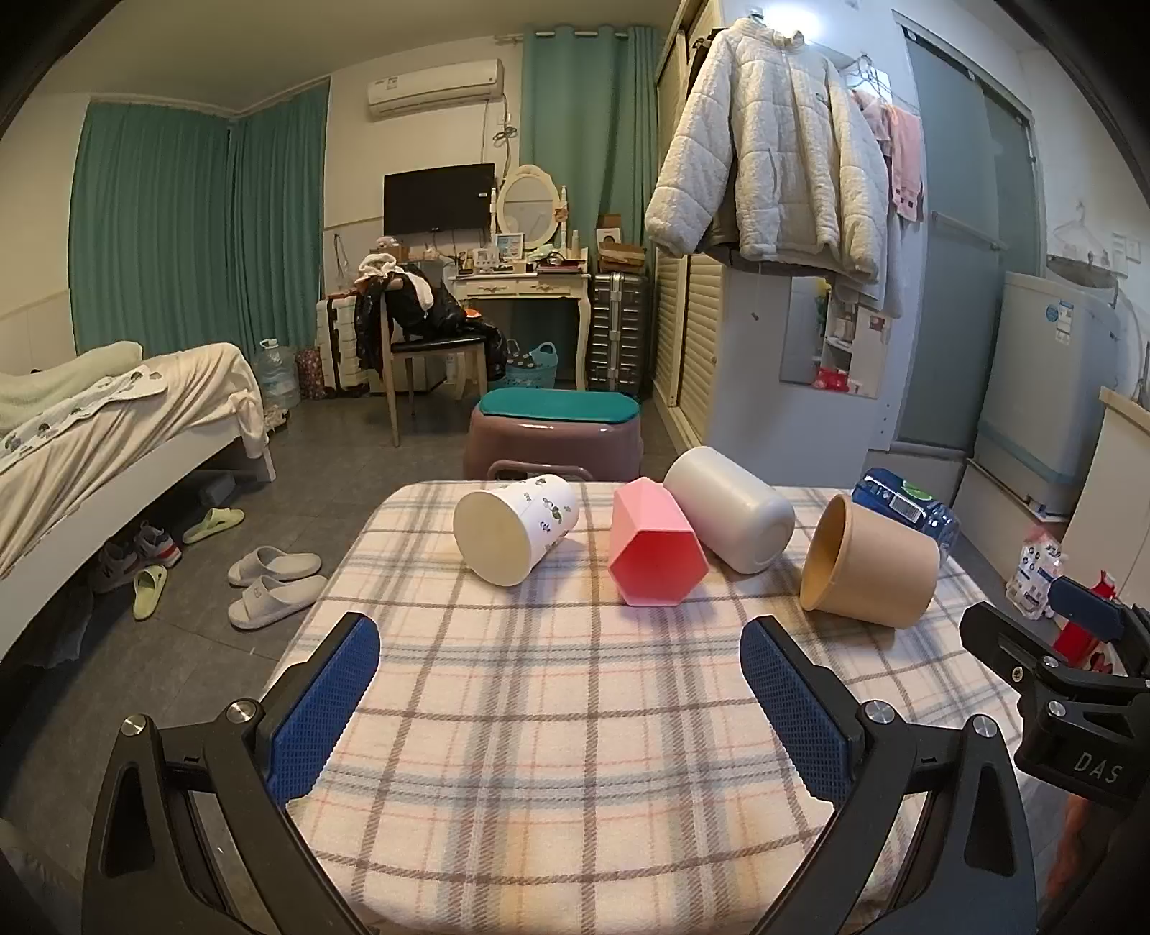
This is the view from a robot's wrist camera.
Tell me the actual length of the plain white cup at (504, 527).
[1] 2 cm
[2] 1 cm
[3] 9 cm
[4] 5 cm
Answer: [3]
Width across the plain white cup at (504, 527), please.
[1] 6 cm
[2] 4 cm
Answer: [1]
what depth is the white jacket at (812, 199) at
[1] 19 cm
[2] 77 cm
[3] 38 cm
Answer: [2]
